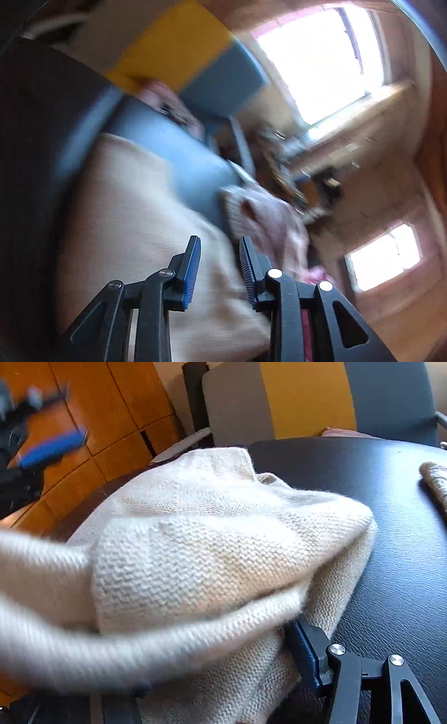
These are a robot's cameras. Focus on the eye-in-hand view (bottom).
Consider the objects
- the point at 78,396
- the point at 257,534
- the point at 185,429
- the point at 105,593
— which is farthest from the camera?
the point at 185,429

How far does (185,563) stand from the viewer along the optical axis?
7.7 centimetres

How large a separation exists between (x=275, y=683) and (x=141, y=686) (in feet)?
0.208

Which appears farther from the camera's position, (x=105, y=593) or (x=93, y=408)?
(x=93, y=408)

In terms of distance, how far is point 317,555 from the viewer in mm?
98

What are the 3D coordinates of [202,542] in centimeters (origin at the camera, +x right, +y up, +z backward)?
(-0.8, 0.0, -8.2)

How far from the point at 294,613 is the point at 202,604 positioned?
0.044 m

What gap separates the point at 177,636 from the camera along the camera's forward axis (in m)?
0.070

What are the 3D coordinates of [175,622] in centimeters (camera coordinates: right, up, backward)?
(-1.7, -2.8, -7.2)

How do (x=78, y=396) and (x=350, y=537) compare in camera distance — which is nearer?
(x=350, y=537)

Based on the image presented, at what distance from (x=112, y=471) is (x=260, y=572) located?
132.0 centimetres

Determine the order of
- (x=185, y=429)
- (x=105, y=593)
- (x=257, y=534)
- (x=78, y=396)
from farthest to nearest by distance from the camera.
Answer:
(x=185, y=429) > (x=78, y=396) > (x=257, y=534) > (x=105, y=593)

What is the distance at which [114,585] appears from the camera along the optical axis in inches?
2.64

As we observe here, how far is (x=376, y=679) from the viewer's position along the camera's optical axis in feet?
0.187

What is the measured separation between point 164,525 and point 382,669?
11.0 centimetres

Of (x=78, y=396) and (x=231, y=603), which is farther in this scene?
(x=78, y=396)

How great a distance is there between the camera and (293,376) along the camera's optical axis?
64.9cm

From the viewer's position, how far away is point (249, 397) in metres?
0.844

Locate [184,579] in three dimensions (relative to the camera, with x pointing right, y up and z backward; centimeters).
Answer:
(-1.4, -1.3, -7.4)

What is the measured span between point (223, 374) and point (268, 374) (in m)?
0.271

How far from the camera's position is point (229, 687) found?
0.079 metres

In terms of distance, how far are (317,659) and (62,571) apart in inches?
4.11

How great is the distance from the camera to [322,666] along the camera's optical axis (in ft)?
0.216
